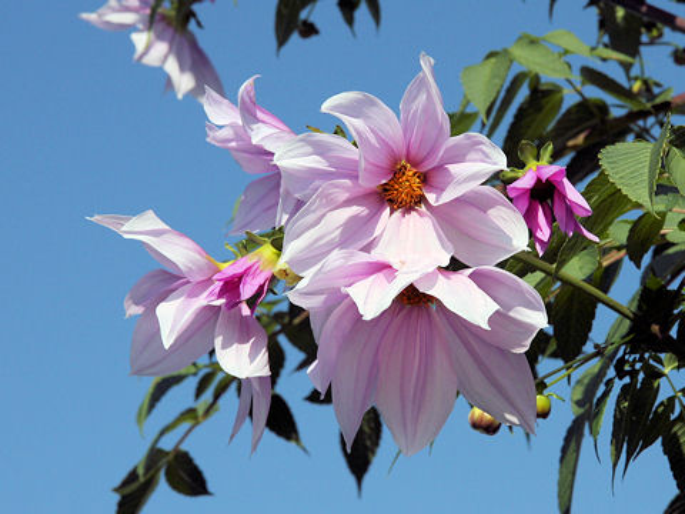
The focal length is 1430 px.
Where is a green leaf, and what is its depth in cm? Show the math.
Location: (621, 423)
Opposite edges: (612, 481), (632, 376)
Apparent size = √((632 - 612)² + (481 - 376)²) = 107 px
Actual size ≈ 6.5 cm
Depth = focal length · actual size / apparent size = 1430 · 6.5 / 107 = 86.9 cm
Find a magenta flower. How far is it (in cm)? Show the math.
Location: (420, 344)
Opposite edges: (288, 296), (525, 359)
Apparent size = √((525 - 288)² + (359 - 296)²) = 245 px
Actual size ≈ 12.8 cm
Depth = focal length · actual size / apparent size = 1430 · 12.8 / 245 = 74.7 cm
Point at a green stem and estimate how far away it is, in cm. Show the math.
Location: (575, 283)
Opposite edges: (518, 253), (634, 316)
Apparent size = √((634 - 518)² + (316 - 253)²) = 132 px
Actual size ≈ 6.9 cm
Depth = focal length · actual size / apparent size = 1430 · 6.9 / 132 = 74.8 cm
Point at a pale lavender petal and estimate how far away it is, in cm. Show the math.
Location: (414, 377)
Opposite edges: (414, 306), (415, 451)
Apparent size = √((415 - 414)² + (451 - 306)²) = 145 px
Actual size ≈ 7.8 cm
Depth = focal length · actual size / apparent size = 1430 · 7.8 / 145 = 76.9 cm
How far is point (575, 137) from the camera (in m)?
1.291
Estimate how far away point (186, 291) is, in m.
0.792
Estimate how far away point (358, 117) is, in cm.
71.7
